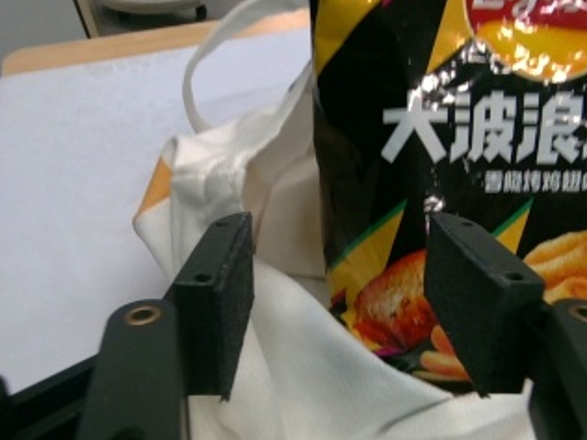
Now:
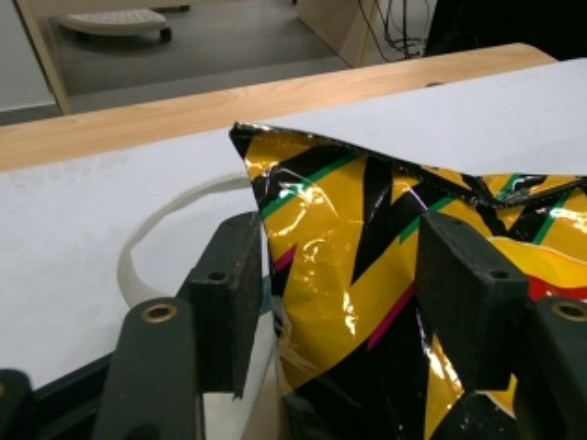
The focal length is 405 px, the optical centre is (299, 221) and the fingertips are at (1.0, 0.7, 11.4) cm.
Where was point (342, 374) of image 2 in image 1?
[360, 37]
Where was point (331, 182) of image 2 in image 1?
out of view
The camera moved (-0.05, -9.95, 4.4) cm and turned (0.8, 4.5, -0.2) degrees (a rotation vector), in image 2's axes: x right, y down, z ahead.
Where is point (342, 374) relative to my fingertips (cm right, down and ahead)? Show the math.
Match in image 1: (360, 37)
Lens distortion: small
Without the rotation = (360, 37) rotated by (-0.8, -4.5, 0.2) degrees = (328, 45)
Parallax in y = 45 − 374 = -329 px
Pixels from centre = 45 − 221 = -176 px
Depth = (focal length × move down − pixels from centre × move ahead) / parallax = (405 × (-9.95) − (-176) × 4.4) / (-329) = (-4029.75 − (-774.4)) / (-329) = -3255.35 / (-329) = 9.9 cm
Right of the camera = (x − centre x) × depth / focal length = (342 − 299) × 9.9 / 405 = 1.1 cm
Down from the camera = (y − centre y) × depth / focal length = (374 − 221) × 9.9 / 405 = 3.7 cm
Offset = (right, down, depth) − fingertips = (1.1, 3.7, 9.9) − (1.0, 0.7, 11.4) = (0.1, 3.0, -1.5) cm
Between the fingers? no
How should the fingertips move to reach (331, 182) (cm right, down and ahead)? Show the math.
Match in image 1: out of view, so can't triangulate
Estimated depth ≈ 12.2 cm
Right of the camera = (x − centre x) × depth / focal length = (331 − 299) × 12.2 / 405 = 1.0 cm
Down from the camera = (y − centre y) × depth / focal length = (182 − 221) × 12.2 / 405 = -1.2 cm
Offset = (right, down, depth) − fingertips = (1.0, -1.2, 12.2) − (1.0, 0.7, 11.4) = (0.0, -1.9, 0.8) cm
Between the fingers? maybe
